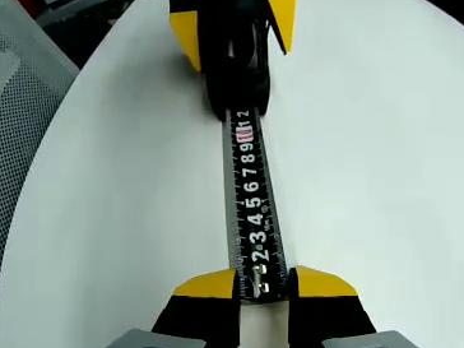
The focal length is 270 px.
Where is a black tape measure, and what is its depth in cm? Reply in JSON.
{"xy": [260, 267], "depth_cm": 11.7}
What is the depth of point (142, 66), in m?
0.265
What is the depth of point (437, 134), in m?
0.182
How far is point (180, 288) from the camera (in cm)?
8.1
